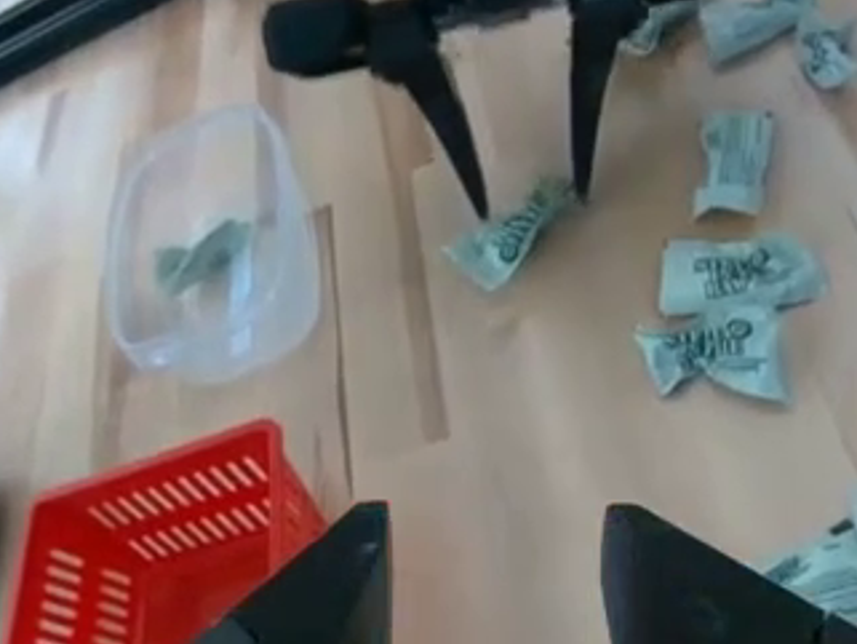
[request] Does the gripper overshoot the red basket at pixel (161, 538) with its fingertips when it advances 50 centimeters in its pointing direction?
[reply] yes
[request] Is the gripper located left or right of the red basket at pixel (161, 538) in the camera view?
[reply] right
